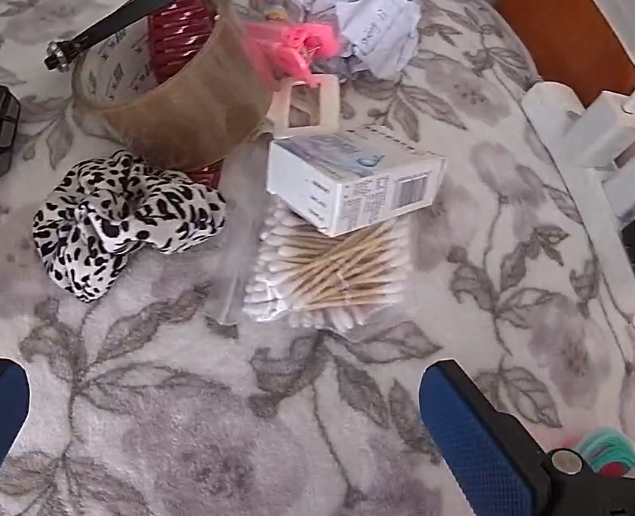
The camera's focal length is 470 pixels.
- How far is the surface at (78, 188) from me, looking through this camera, in mm? A rough figure will do.
- The depth is 198 mm.
- Depth-wise, which is further back, the surface at (115, 107) or the surface at (439, 10)?
- The surface at (439, 10) is more distant.
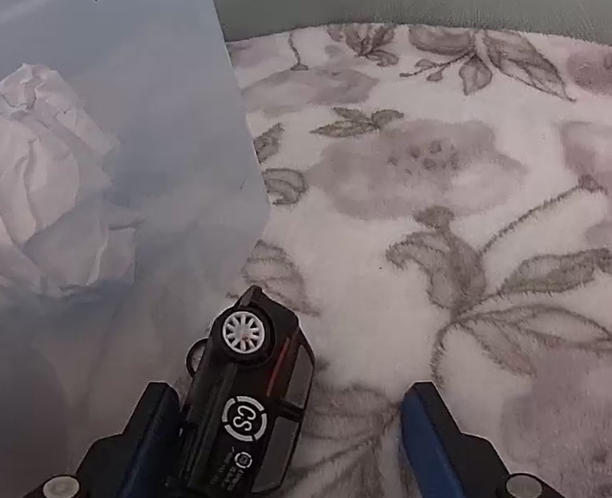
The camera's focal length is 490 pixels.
- How far is the surface at (589, 127) from me, looking through this camera, in mm? A rough figure will do.
- The depth is 167 mm.
- Depth-wise, which is further back, the surface at (567, 331) or the black toy car located at (235, 438)?
- The surface at (567, 331) is more distant.
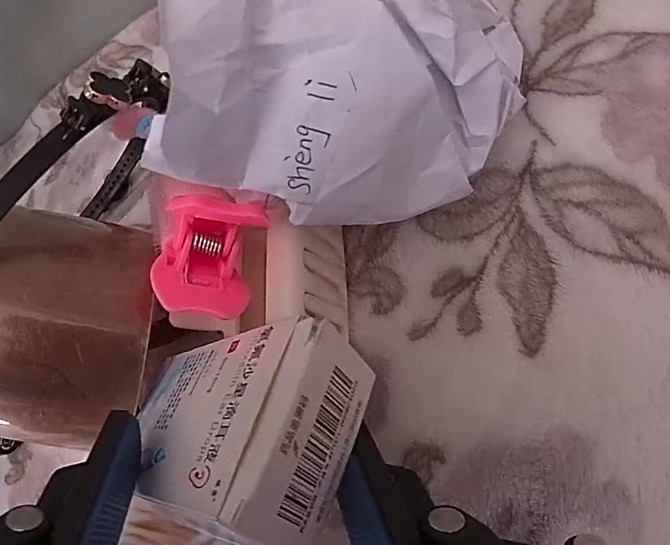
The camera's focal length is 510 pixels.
- How far is the surface at (546, 291) from me, looking through this camera, in mm? A rough figure will do.
- The depth is 127 mm.
- Depth-wise, which is further back, the surface at (258, 285) or the white medicine box located at (262, 434)?
- The surface at (258, 285) is more distant.
